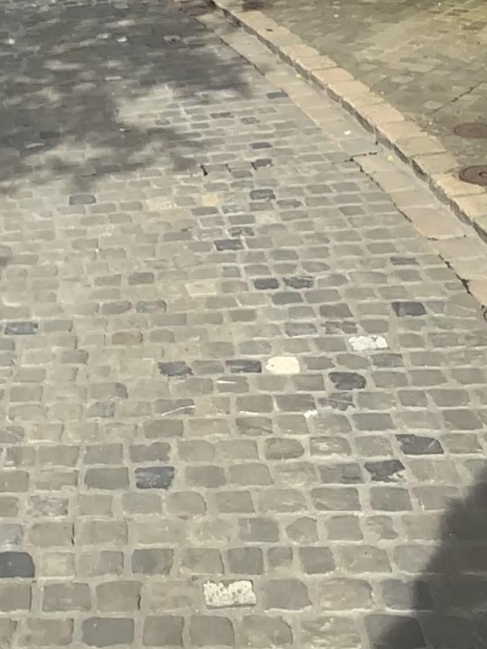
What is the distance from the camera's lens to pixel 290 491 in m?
2.77

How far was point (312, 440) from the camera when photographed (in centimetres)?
296

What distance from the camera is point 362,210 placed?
424 cm

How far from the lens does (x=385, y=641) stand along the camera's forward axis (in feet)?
7.61

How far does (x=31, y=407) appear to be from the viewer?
10.1 feet

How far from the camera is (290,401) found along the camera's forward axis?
3.12m

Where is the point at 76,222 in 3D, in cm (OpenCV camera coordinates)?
(-58, -36, 418)

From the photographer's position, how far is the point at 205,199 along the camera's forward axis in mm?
4355

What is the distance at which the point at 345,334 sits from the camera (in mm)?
3451

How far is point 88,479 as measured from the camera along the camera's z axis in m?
2.78
